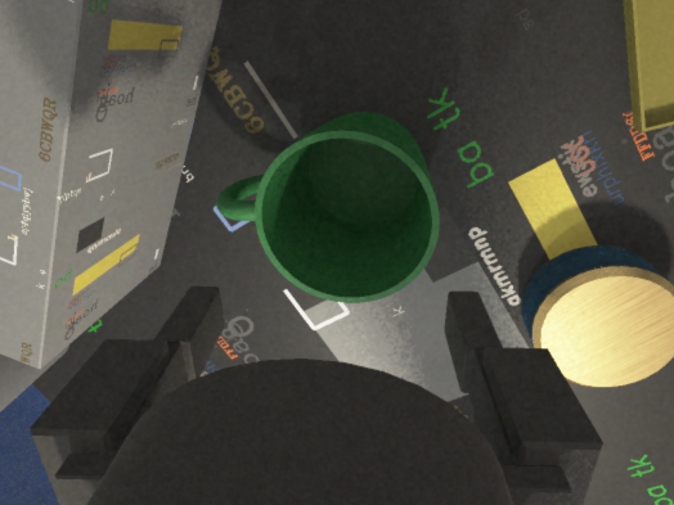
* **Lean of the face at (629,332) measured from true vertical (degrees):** 90
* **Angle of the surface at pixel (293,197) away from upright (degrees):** 3
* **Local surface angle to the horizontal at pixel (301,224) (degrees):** 87
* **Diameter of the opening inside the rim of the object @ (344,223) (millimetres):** 76
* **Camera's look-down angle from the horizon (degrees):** 62
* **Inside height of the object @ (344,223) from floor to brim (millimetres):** 80
